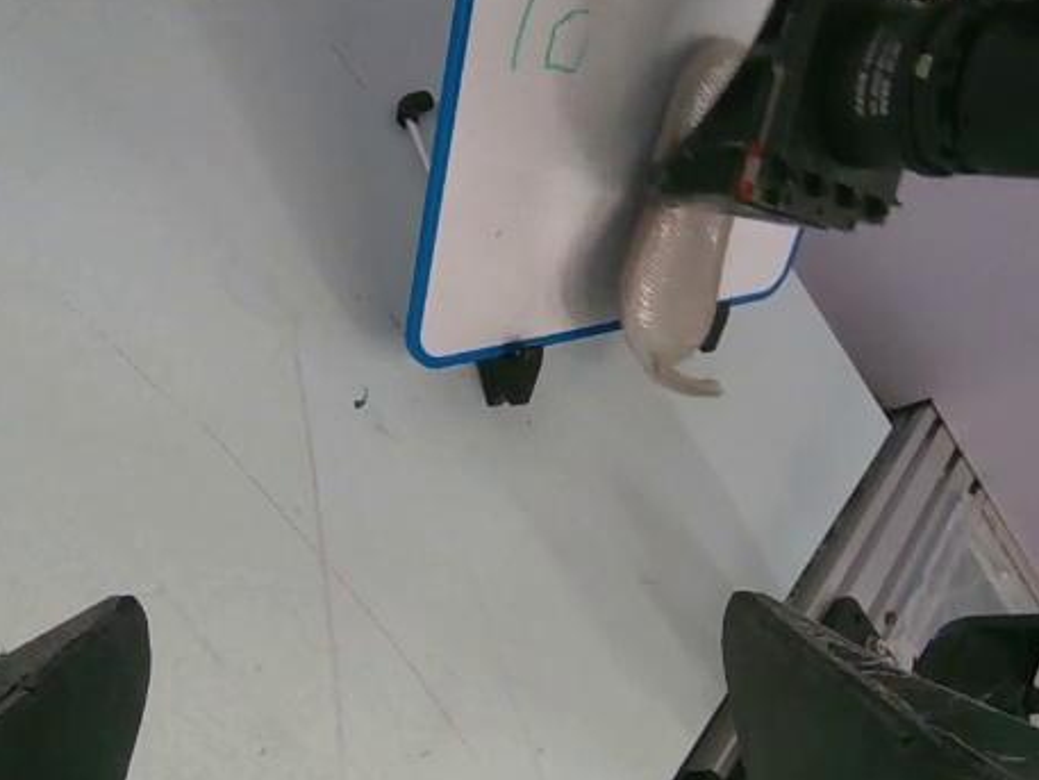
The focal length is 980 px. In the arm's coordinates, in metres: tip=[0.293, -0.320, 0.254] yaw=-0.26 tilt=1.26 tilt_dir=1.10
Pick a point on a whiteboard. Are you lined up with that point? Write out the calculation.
Whiteboard: pixel (580, 26)
Where the gripper would land, going straight down: (60, 729)
Gap right in the picture: about 0.140 m
Gap up in the picture: about 0.278 m
Picture right, in the arm's axes = (cos(yaw), sin(yaw)) = (cos(-0.26), sin(-0.26)) = (0.966, -0.257)
Picture up, in the arm's axes = (-sin(yaw), cos(yaw)) = (0.257, 0.966)
Move = gap right * picture right + gap up * picture up = 0.140 * (0.966, -0.257) + 0.278 * (0.257, 0.966) = (0.207, 0.233) m
New position = tip + move = (0.293, -0.320) + (0.207, 0.233) = (0.500, -0.087) m
Length of the move = sqrt(0.207^2 + 0.233^2) = 0.312 m
Lined up (within 0.02 m)? 0.312 >= 0.02, so no
